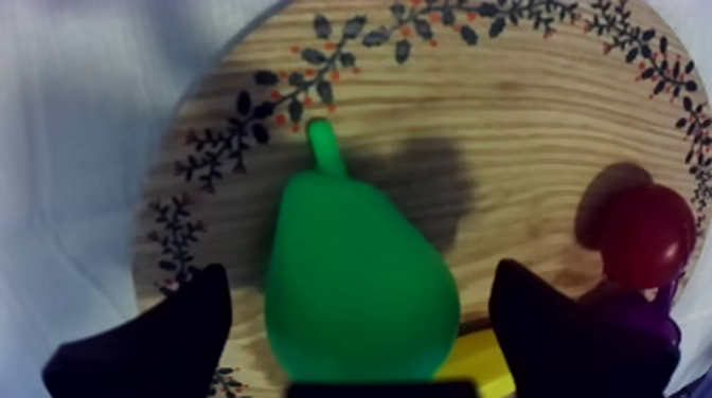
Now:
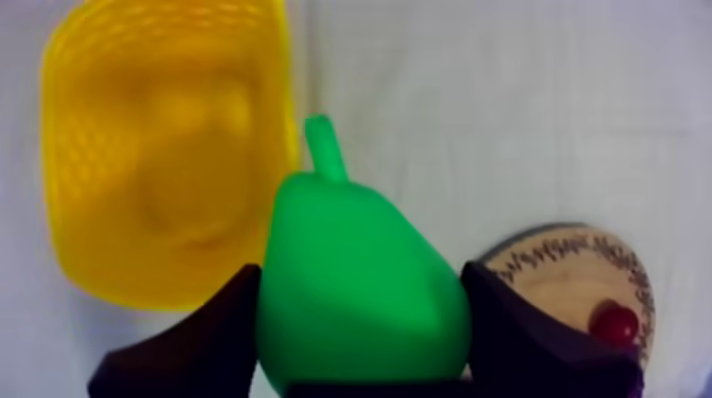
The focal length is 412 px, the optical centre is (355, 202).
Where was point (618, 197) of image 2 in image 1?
out of view
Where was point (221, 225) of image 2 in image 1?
out of view
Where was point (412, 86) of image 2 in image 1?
out of view
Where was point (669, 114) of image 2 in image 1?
out of view
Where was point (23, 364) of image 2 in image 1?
out of view
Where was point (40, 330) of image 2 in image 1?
out of view
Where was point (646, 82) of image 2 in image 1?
out of view
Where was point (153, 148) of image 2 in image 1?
out of view
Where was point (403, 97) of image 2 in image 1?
out of view
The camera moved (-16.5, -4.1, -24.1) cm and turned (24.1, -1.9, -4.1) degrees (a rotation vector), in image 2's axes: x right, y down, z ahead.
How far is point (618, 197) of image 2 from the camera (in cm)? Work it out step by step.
In image 1: out of view, so can't triangulate
Depth ≈ 39.6 cm
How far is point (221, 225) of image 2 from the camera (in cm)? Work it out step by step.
In image 1: out of view, so can't triangulate
Depth ≈ 35.6 cm
